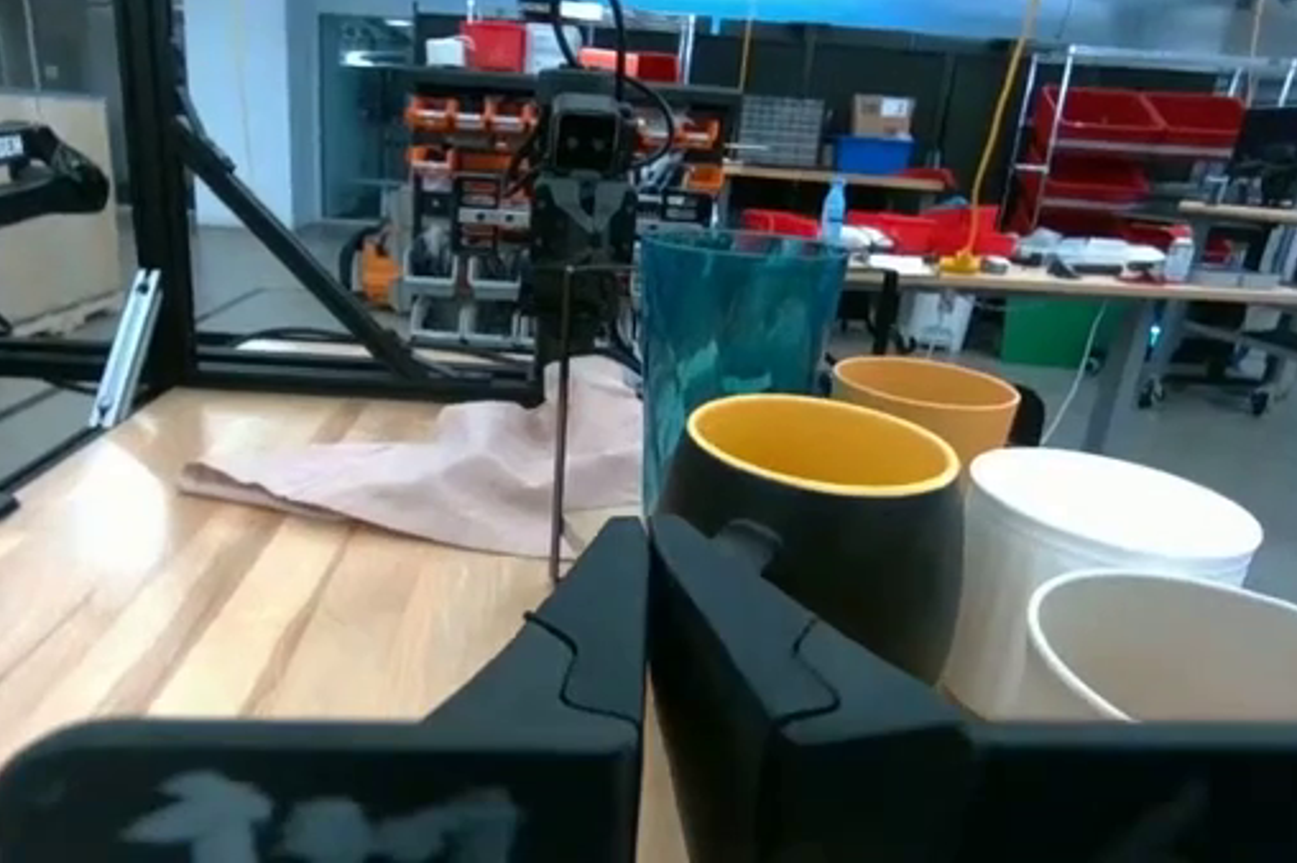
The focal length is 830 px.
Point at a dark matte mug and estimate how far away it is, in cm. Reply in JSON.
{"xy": [825, 557], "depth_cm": 23.1}
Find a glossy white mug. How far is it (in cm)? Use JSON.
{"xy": [1109, 545], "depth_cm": 24.6}
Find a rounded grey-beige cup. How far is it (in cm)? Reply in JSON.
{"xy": [1219, 685], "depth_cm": 19.1}
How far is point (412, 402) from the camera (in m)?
0.751
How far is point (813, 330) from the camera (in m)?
0.345
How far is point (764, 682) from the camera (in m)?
0.063
